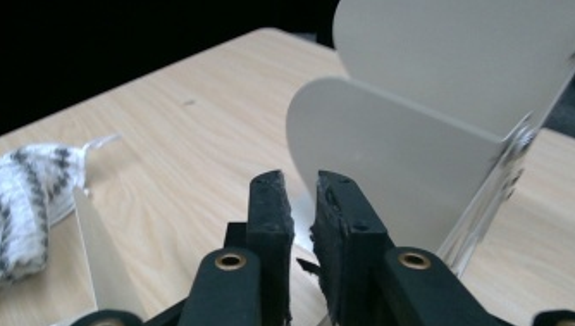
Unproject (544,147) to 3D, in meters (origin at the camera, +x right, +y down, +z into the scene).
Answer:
(0.239, -0.014, 0.361)

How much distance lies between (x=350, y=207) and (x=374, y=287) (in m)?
0.018

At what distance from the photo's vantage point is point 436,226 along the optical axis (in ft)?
0.537

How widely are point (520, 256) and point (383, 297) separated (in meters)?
0.251

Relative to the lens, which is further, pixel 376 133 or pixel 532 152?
pixel 532 152

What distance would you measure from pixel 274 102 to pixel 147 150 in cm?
15.5

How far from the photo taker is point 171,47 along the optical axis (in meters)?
1.285

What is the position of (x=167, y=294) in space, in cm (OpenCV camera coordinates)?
(-8.5, 9.3, 25.7)

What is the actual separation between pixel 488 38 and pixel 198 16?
1272mm

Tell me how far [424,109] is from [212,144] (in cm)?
28.9

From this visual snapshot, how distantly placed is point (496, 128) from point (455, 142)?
11.9 centimetres

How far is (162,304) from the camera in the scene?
0.251 meters

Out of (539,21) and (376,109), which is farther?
(539,21)

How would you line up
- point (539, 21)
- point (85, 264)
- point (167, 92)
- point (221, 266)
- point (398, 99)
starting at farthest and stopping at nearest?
point (167, 92) > point (85, 264) > point (539, 21) > point (398, 99) > point (221, 266)

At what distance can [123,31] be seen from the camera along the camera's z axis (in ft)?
3.725

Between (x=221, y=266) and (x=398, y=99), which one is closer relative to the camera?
(x=221, y=266)

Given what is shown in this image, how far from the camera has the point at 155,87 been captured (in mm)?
488

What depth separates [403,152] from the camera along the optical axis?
154 millimetres

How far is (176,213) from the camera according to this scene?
1.038 feet

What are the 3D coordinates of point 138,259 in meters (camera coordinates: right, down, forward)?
(-0.116, 0.075, 0.281)

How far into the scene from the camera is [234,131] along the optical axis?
1.322 ft

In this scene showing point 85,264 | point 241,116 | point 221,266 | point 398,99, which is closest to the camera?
point 221,266

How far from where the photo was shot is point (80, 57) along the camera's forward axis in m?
1.071
